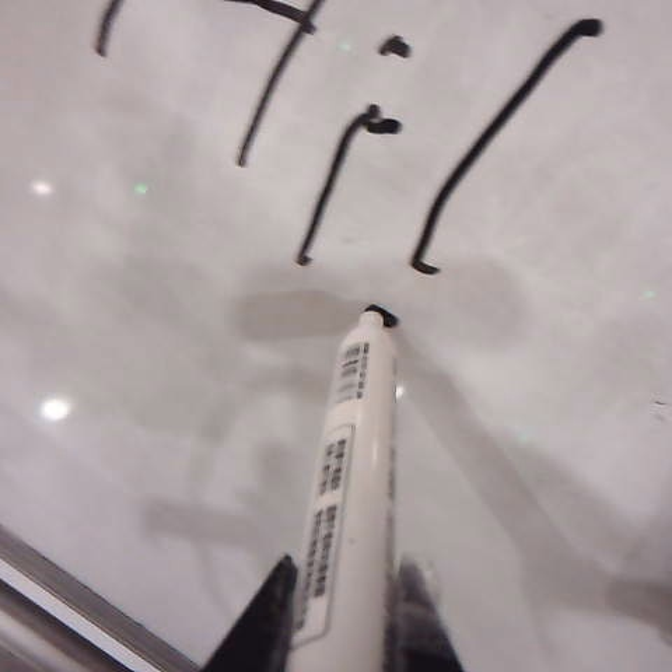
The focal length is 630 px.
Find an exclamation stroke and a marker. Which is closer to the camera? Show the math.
Exclamation stroke: pixel (492, 130), depth ≈ 15.2 cm
Marker: pixel (353, 462), depth ≈ 10.9 cm
Depths: 10.9 < 15.2
Closer to the camera: marker
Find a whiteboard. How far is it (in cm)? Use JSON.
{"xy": [616, 363], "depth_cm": 16.7}
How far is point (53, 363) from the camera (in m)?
0.229
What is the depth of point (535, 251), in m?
0.161
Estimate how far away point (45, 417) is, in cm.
24.3
